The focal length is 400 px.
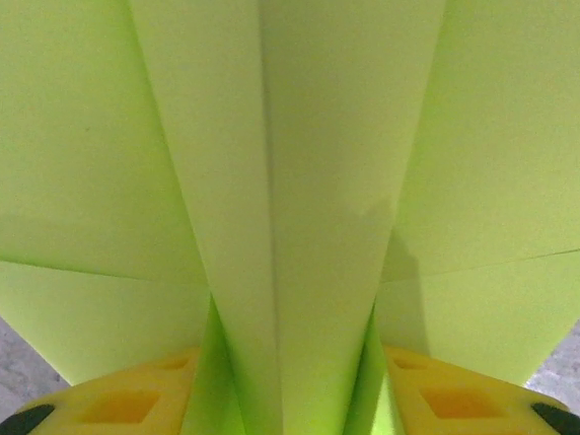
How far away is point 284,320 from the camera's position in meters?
0.072

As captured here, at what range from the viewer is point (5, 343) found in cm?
9.4

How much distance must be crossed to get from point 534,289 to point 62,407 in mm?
91

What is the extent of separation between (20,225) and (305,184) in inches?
2.18

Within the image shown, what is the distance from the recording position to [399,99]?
61mm

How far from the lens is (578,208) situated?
77mm

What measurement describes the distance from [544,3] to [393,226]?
4.2 centimetres

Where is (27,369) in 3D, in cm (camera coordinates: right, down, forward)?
(-6.4, 3.7, 9.5)

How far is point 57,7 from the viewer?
5.9 centimetres

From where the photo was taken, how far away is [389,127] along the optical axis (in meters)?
0.062

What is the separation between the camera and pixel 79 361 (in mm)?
86

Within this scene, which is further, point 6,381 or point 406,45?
point 6,381

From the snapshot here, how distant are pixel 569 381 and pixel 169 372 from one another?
9.1cm

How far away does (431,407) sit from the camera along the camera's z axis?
0.070 m

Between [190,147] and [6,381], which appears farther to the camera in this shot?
[6,381]

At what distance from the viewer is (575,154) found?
0.072m

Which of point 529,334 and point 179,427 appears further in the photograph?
point 529,334

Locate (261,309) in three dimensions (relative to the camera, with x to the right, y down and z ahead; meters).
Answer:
(-0.005, 0.017, 0.072)

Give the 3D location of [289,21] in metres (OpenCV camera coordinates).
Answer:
(0.000, -0.025, 0.051)

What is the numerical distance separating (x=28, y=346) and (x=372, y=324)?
8.2cm

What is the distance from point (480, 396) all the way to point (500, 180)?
3.8 cm
